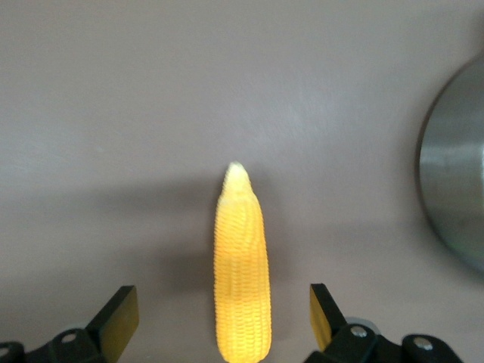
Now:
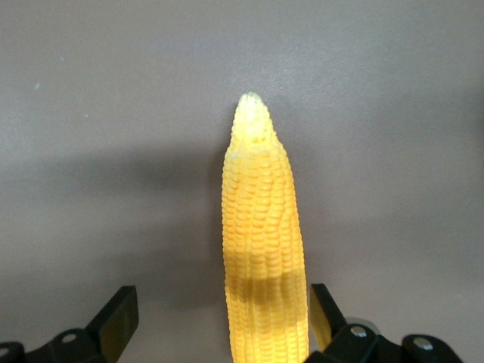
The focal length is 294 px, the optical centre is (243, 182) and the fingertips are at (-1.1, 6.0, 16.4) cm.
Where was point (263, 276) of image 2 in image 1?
[239, 282]
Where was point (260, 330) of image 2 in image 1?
[236, 318]
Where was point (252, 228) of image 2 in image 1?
[234, 248]
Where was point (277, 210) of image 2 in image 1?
[250, 238]
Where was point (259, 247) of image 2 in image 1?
[237, 261]
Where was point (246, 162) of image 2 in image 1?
[231, 206]
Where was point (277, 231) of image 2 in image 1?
[249, 252]
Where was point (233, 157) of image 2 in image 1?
[223, 202]
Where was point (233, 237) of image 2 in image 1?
[221, 254]
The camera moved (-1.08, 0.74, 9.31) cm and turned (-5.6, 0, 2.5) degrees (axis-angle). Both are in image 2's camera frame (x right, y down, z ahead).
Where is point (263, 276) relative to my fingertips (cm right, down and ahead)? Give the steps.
In image 1: (239, 282)
Lens distortion: small
Corrected for the turn = (239, 282) rotated by (5.6, 0, -2.5) degrees = (243, 251)
Parallax in y = 251 - 276 = -25 px
Pixels from centre = 251 - 182 = 69 px
Depth = (focal length * move down - pixels from centre * move ahead) / parallax = (294 * 0.74 - 69 * 9.31) / (-25) = (217.56 - 642.39) / (-25) = -424.83 / (-25) = 17.0 cm
Right of the camera = (x - centre x) * depth / focal length = (263 - 243) * 17.0 / 294 = 1.2 cm
Down from the camera = (y - centre y) * depth / focal length = (276 - 182) * 17.0 / 294 = 5.4 cm
Offset = (right, down, depth) - fingertips = (1.2, 5.4, 17.0) - (-1.1, 6.0, 16.4) = (2.3, -0.6, 0.6) cm
Would closing now pinch that exact spot? maybe
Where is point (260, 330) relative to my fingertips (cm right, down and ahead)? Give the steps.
In image 1: (236, 318)
Lens distortion: small
Corrected for the turn = (236, 318) rotated by (5.6, 0, -2.5) degrees = (241, 285)
Parallax in y = 285 - 330 = -45 px
Pixels from centre = 285 - 182 = 103 px
Depth = (focal length * move down - pixels from centre * move ahead) / parallax = (294 * 0.74 - 103 * 9.31) / (-45) = (217.56 - 958.93) / (-45) = -741.37 / (-45) = 16.5 cm
Right of the camera = (x - centre x) * depth / focal length = (260 - 243) * 16.5 / 294 = 1.0 cm
Down from the camera = (y - centre y) * depth / focal length = (330 - 182) * 16.5 / 294 = 8.3 cm
Offset = (right, down, depth) - fingertips = (1.0, 8.3, 16.5) - (-1.1, 6.0, 16.4) = (2.1, 2.3, 0.1) cm
Would closing now pinch that exact spot? no
